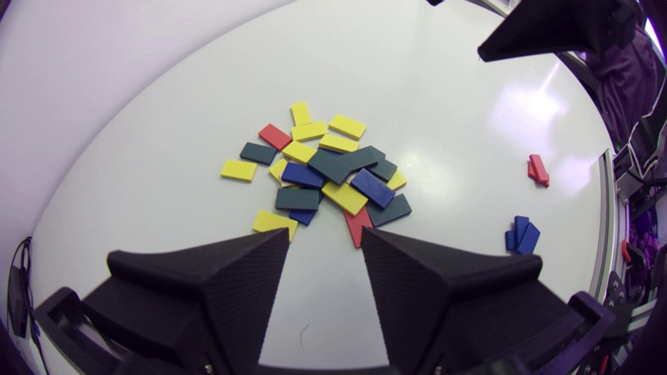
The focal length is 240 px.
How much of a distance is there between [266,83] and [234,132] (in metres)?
0.102

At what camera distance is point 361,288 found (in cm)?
18.9

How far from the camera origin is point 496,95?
30.8 cm

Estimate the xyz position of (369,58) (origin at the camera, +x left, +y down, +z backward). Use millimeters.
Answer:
(-77, -188, -361)

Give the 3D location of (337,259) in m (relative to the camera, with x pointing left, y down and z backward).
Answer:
(-0.013, 0.081, -0.205)

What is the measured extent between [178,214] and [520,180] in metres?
0.424

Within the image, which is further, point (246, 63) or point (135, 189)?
point (246, 63)

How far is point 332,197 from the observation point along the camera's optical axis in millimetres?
227

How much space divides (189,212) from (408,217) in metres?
0.238

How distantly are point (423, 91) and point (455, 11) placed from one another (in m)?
0.489

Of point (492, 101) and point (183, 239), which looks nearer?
point (183, 239)

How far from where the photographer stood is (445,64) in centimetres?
35.1

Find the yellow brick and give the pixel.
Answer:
(274, 223)

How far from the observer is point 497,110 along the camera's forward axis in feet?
0.948

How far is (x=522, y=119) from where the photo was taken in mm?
279

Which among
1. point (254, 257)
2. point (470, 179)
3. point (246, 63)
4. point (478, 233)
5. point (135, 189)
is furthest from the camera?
point (246, 63)

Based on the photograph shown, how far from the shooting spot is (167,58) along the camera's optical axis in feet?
1.372

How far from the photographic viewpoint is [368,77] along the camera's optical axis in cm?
33.4
